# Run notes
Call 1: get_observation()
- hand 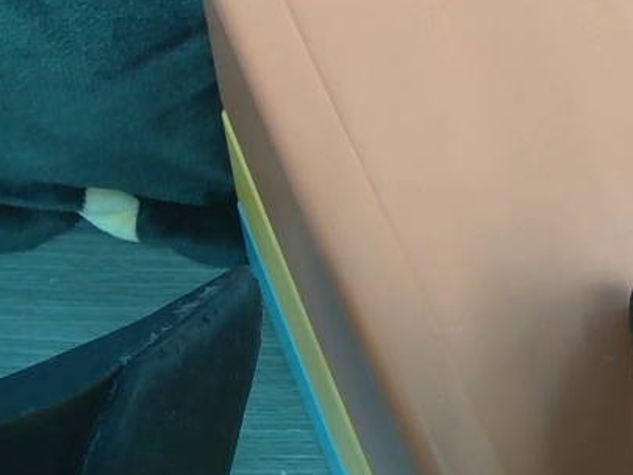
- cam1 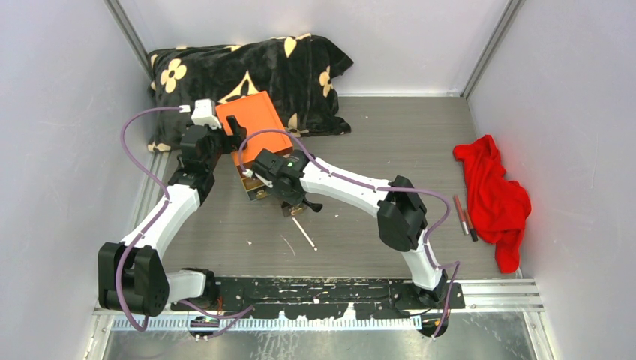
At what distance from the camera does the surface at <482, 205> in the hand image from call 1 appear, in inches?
Approximately 5.8 in

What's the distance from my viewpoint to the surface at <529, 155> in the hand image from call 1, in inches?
Approximately 6.0 in

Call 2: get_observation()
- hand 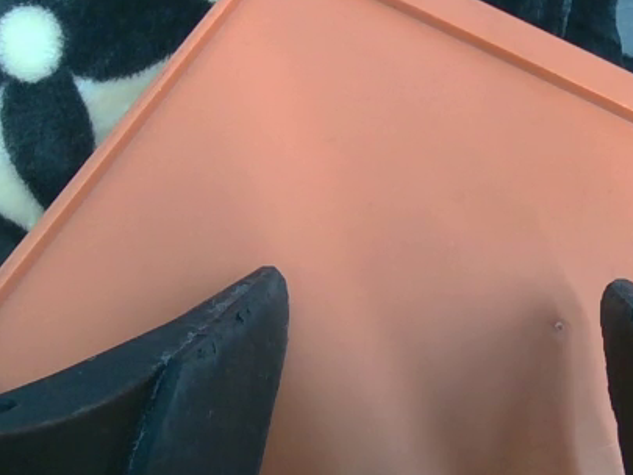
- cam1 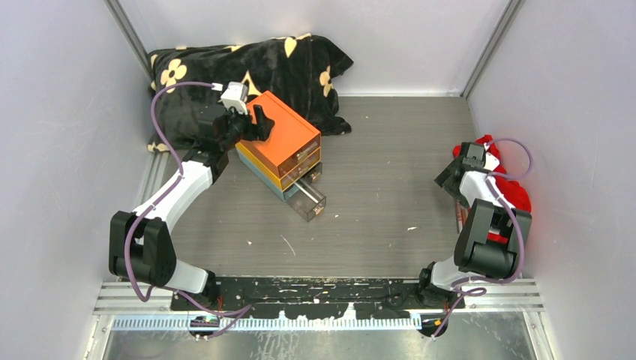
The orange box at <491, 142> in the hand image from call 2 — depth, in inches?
Approximately 6.9 in

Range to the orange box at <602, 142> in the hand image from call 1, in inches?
Approximately 6.0 in

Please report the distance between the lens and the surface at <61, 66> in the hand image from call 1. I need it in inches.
Approximately 10.4 in

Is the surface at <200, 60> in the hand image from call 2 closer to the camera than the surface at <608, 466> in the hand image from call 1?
No

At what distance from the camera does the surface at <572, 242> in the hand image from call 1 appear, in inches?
Approximately 5.6 in

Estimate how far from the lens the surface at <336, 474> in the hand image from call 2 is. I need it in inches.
Approximately 5.7 in

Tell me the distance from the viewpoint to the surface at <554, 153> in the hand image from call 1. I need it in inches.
Approximately 6.0 in

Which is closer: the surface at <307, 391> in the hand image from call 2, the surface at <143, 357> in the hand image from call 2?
The surface at <143, 357> in the hand image from call 2

